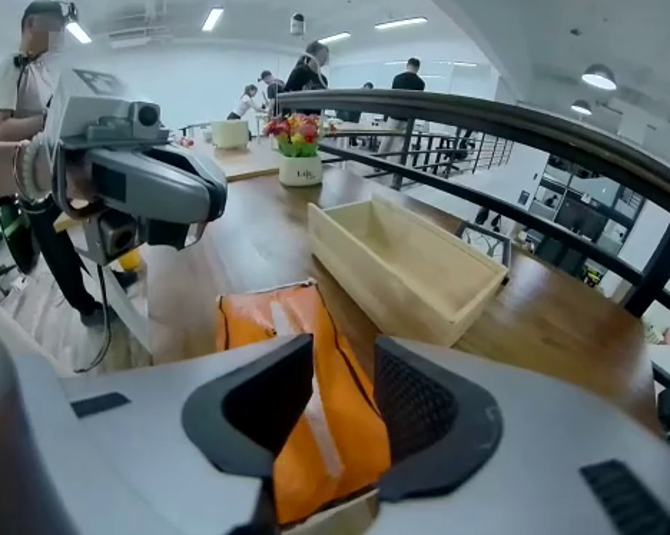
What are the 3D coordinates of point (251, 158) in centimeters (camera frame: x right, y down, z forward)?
(-28.9, -36.4, 65.0)

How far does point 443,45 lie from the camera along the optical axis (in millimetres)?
2292

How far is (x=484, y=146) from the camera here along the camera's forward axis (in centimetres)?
270.1

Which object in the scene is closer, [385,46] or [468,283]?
[468,283]

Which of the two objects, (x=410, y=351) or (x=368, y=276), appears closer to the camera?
(x=410, y=351)

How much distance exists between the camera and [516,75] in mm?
1943

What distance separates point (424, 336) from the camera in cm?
16.0

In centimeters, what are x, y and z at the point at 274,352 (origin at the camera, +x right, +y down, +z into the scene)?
(-2.6, 3.7, 9.0)

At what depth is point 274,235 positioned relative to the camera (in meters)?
0.32

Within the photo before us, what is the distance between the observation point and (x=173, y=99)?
104.78 inches

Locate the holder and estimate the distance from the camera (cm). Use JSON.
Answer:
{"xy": [404, 268], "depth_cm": 28.2}

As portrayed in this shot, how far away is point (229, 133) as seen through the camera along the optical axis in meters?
0.73

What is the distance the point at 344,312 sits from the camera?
0.732ft

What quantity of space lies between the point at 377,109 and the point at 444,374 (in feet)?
2.08

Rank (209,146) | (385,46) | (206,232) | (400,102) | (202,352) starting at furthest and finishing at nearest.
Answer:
1. (385,46)
2. (209,146)
3. (400,102)
4. (206,232)
5. (202,352)

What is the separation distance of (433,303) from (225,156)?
81.3cm

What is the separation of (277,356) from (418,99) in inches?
22.14

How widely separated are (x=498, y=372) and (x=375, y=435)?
102mm

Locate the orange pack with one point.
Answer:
[274,322]
